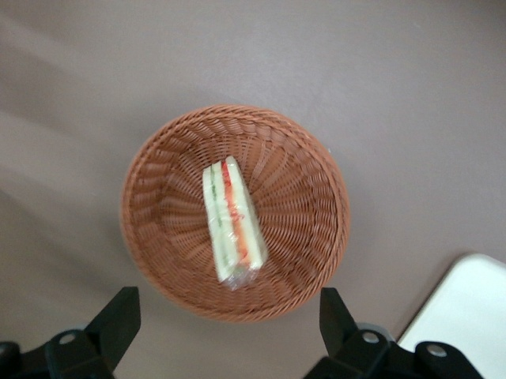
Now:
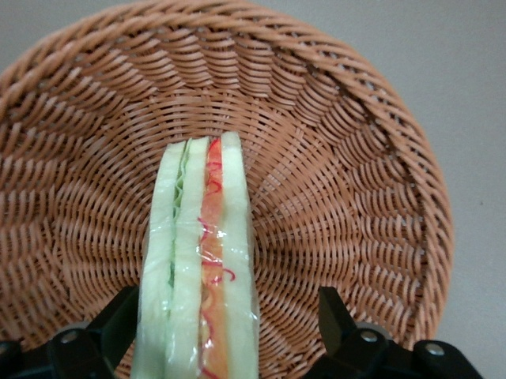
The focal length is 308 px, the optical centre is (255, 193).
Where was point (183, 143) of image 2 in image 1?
[210, 167]
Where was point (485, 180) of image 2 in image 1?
[372, 139]
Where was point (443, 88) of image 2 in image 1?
[333, 99]
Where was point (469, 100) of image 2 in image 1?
[349, 101]
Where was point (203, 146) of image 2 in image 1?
[219, 166]
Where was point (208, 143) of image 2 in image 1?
[221, 164]
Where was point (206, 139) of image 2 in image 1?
[219, 162]
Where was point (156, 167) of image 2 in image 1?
[200, 180]
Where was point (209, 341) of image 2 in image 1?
[238, 240]
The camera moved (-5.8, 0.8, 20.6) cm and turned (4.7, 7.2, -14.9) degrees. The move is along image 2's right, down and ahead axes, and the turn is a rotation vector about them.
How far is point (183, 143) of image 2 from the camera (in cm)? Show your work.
Same point in image 1: (210, 167)
Lens distortion: small
Corrected for the turn = (210, 167) rotated by (-4.7, -7.2, 14.9) degrees = (175, 176)
Shift in y = 176 - 143 = 33 px
Pixels from centre = 176 - 193 = -17 px
Depth = (focal length · move down - pixels from centre · move ahead) / shift = (308 · 0.8 - (-17) · 20.6) / 33 = (246.4 - (-350.2)) / 33 = 596.6 / 33 = 18.1 cm
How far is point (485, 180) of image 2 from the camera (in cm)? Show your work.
Same point in image 1: (372, 139)
Lens distortion: small
Corrected for the turn = (372, 139) rotated by (-4.7, -7.2, 14.9) degrees = (335, 192)
Shift in x = 335 - 485 = -150 px
Pixels from centre = 335 - 255 = 80 px
Depth = (focal length · move right - pixels from centre · move ahead) / shift = (308 · (-5.8) - 80 · 20.6) / (-150) = (-1786.4 - 1648) / (-150) = -3434.4 / (-150) = 22.9 cm
